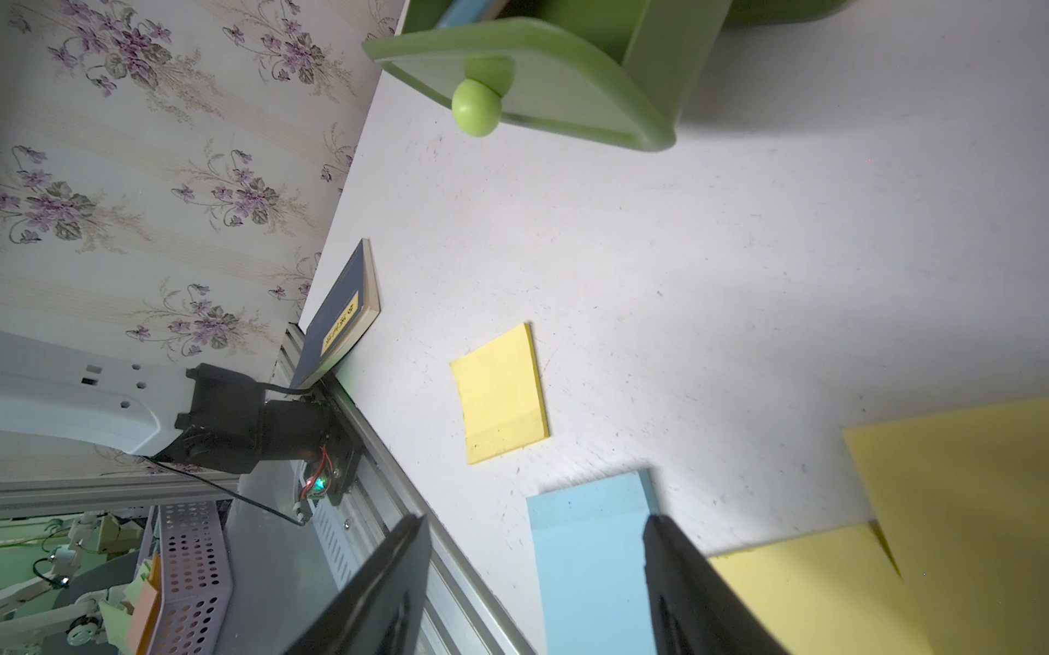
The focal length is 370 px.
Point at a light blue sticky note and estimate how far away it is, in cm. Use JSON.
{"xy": [588, 519], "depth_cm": 19.1}
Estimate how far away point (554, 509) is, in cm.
20.5
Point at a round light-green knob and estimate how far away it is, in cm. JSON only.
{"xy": [475, 101], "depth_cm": 16.9}
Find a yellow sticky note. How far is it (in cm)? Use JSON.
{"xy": [497, 374], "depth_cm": 26.9}
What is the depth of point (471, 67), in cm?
15.4
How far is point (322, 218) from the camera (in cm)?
67.0
